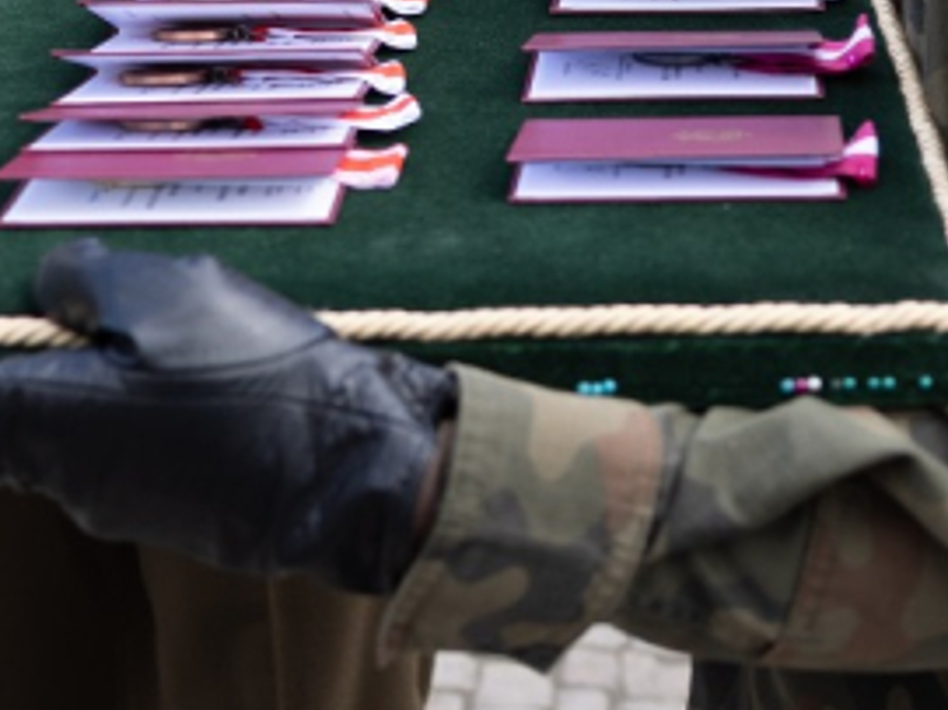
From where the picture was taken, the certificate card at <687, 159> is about 1280 millimetres away.
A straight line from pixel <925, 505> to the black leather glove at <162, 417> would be 248 millimetres long.
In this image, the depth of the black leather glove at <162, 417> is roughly 1169 millimetres.
